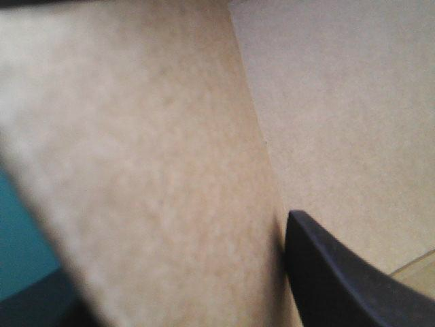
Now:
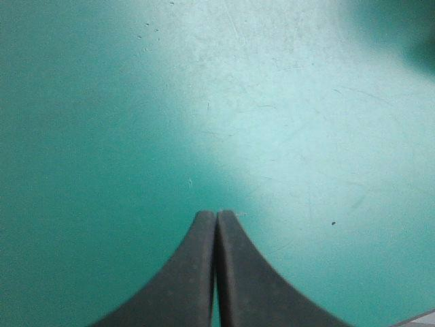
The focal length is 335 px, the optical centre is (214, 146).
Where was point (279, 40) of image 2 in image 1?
out of view
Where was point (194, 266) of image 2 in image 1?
on the gripper
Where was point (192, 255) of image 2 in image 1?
on the gripper
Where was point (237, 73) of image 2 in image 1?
out of view
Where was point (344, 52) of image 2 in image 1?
out of view
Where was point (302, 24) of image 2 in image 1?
out of view
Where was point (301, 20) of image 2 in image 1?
out of view
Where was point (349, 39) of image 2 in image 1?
out of view
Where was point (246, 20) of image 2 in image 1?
out of view
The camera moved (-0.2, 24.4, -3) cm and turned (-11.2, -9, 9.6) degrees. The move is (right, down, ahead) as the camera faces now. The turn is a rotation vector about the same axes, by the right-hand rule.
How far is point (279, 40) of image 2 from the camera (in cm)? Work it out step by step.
Same point in image 1: out of view, so can't triangulate
Depth ≈ 29.5 cm
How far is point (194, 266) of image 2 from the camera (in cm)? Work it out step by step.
Same point in image 1: it moves with the camera, so can't triangulate
Depth ≈ 8.1 cm
